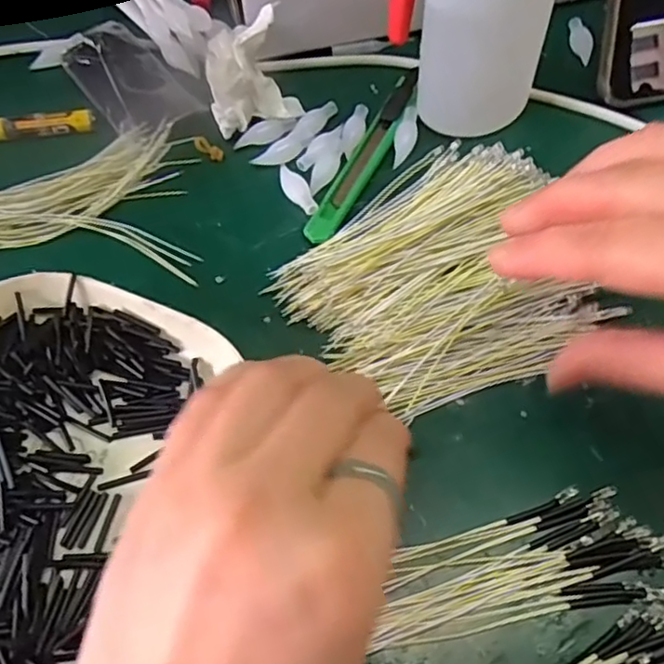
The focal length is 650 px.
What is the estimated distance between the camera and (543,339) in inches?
10.13

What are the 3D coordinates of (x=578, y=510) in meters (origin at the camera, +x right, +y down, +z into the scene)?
(0.086, 0.062, 0.224)

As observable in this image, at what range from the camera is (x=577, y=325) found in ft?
0.834

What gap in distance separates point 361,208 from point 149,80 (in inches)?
5.33

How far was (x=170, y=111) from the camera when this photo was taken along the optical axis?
32.4 centimetres

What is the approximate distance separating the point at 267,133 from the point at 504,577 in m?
0.226

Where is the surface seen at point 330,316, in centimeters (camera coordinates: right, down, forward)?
(-0.1, -0.6, 26.3)

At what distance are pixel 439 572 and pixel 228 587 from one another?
109 mm

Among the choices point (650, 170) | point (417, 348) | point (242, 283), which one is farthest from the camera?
point (242, 283)

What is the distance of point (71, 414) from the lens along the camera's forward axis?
0.813ft

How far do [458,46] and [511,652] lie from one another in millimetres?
236

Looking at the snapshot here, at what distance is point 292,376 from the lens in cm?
16.7

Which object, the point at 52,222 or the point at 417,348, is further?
the point at 52,222

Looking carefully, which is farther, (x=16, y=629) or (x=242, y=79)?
(x=242, y=79)

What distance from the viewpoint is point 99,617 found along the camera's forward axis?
0.152 m

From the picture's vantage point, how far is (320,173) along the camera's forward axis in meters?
0.303

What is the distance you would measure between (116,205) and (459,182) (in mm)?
157

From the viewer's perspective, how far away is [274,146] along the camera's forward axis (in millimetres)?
312

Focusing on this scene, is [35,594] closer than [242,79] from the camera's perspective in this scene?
Yes

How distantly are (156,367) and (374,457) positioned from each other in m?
0.126

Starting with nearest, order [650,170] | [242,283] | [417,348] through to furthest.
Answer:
[650,170] < [417,348] < [242,283]

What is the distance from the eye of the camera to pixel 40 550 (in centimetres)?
22.0

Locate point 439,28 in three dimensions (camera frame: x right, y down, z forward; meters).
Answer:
(0.045, -0.128, 0.272)
